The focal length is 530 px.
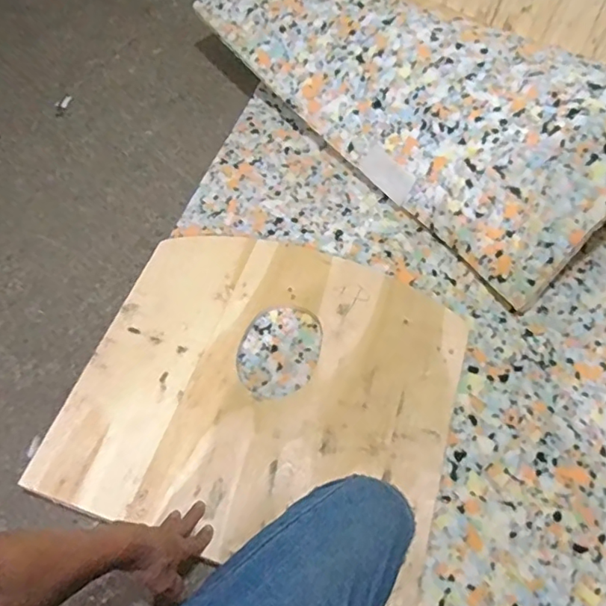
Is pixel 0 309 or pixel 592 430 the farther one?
pixel 0 309

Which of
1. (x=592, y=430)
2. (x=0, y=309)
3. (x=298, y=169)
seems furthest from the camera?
(x=298, y=169)

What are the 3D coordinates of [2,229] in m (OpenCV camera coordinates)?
(-0.609, -0.150, 1.068)

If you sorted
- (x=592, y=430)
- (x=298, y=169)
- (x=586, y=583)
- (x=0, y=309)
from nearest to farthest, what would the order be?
(x=586, y=583) < (x=592, y=430) < (x=0, y=309) < (x=298, y=169)

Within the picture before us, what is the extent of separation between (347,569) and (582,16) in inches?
44.80

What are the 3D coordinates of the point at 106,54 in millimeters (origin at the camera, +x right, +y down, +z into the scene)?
(-542, -684, 1439)

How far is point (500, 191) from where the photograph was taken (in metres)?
0.902

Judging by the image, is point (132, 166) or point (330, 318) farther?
point (132, 166)

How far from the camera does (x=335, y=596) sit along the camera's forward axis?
55.2 centimetres

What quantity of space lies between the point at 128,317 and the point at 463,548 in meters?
0.632

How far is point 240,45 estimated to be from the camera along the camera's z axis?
1172 mm

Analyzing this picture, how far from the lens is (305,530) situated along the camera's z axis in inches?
23.15

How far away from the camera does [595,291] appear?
0.946 metres

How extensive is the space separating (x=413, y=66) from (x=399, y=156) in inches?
7.06

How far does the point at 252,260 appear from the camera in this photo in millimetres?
972

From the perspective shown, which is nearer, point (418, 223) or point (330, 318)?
point (330, 318)

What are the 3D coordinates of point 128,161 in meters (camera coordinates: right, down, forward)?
(-0.390, -0.317, 1.176)

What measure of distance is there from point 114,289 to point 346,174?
519mm

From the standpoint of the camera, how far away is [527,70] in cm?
92.0

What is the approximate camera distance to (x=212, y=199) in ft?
3.509

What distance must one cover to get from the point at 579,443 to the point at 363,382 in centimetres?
33.3

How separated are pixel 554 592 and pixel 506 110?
742 millimetres

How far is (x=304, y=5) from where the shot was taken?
3.766ft
